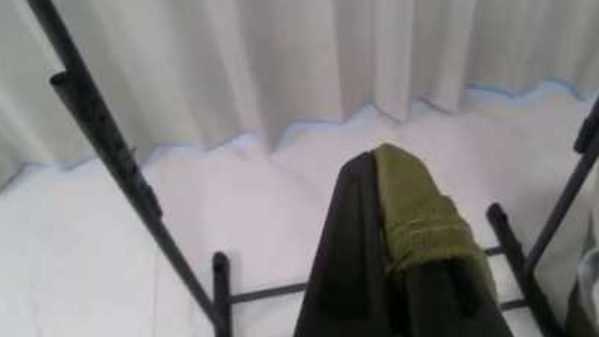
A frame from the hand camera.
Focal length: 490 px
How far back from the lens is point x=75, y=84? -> 0.57 m
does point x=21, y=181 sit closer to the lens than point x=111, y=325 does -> no
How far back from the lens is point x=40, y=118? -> 1.34 m
